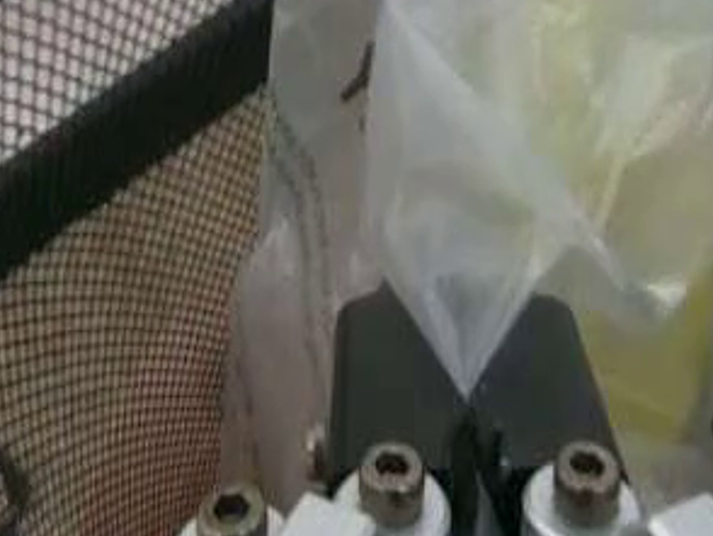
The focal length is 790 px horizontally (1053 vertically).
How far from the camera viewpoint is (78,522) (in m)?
0.373

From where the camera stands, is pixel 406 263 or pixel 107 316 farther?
pixel 107 316

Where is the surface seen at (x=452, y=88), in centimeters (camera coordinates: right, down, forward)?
(1.5, -2.1, 12.4)

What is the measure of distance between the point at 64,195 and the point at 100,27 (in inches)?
2.94

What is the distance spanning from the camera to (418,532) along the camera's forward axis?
91 mm

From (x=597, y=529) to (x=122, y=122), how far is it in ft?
1.259

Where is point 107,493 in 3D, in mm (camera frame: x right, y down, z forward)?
(-118, 81, 379)

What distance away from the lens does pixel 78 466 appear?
38.5cm

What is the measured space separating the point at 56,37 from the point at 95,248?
0.308ft

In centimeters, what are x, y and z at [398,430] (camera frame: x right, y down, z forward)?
(0.6, 1.6, 10.0)

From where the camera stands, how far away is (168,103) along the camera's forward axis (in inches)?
17.55

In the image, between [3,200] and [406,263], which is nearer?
[406,263]

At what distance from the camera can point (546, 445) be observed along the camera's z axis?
0.098 metres

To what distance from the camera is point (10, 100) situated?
1.253 ft

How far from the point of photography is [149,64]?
16.73 inches

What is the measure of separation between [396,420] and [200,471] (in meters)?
0.294

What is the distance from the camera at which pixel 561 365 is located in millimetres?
109

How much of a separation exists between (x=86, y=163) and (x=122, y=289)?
2.17 inches

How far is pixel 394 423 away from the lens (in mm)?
101

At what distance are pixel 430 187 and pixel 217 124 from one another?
36.3 centimetres
